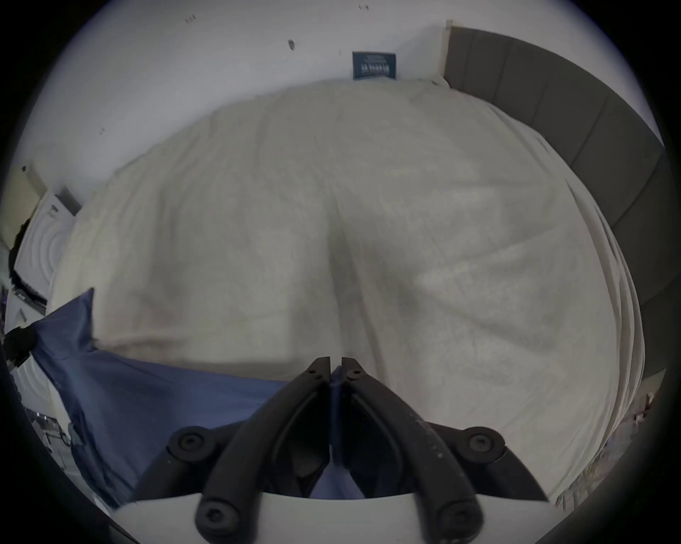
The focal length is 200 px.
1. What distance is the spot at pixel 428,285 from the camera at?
Relative to the camera, the spot at pixel 428,285 sits at a depth of 156 millimeters.
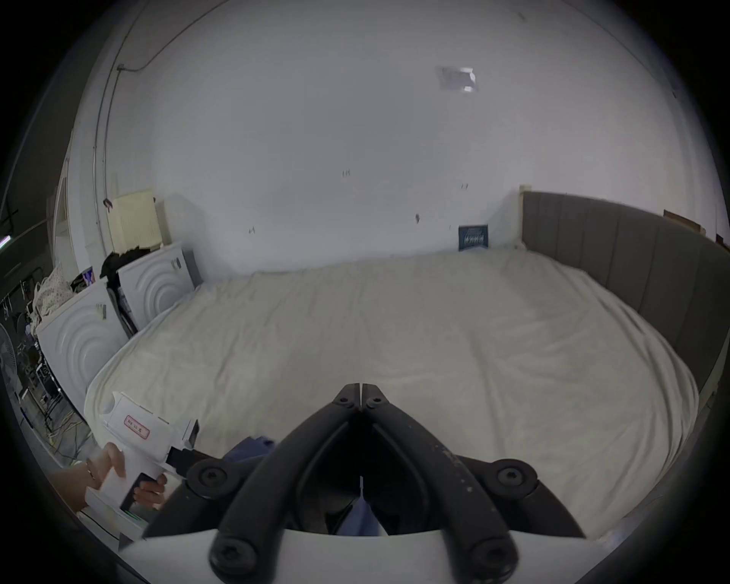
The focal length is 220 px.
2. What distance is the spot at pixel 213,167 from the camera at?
Relative to the camera, the spot at pixel 213,167 sits at a depth of 1015 millimeters.
